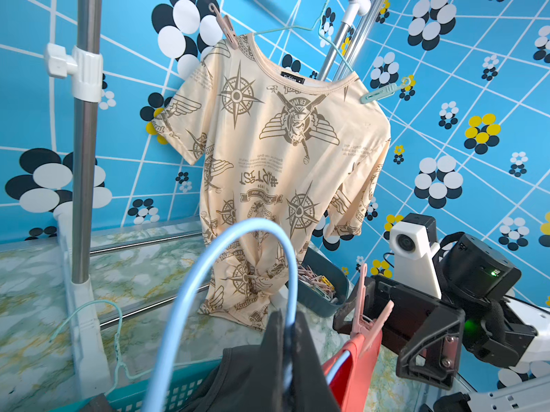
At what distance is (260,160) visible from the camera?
0.514 meters

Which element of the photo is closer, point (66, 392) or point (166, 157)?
point (66, 392)

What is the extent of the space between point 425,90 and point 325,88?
470 millimetres

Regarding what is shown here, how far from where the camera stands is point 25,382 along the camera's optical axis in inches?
13.62

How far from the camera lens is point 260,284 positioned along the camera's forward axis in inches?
22.81

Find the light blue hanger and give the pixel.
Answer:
[252, 222]

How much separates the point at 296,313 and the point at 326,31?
83.6 cm

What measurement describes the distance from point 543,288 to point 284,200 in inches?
26.72

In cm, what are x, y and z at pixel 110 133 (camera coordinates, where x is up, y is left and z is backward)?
(14.8, 35.4, -50.2)

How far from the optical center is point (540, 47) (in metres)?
0.508

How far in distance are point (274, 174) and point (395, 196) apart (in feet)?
1.621

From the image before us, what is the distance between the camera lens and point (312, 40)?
0.686 meters

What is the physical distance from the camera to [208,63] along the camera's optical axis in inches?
18.92

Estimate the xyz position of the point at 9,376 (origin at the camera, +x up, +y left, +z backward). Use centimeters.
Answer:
(-21.9, 36.6, -34.5)

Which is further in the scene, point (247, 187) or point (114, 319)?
point (247, 187)

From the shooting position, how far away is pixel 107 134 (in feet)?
1.641

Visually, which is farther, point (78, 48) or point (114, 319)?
point (114, 319)

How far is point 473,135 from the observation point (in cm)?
61.6
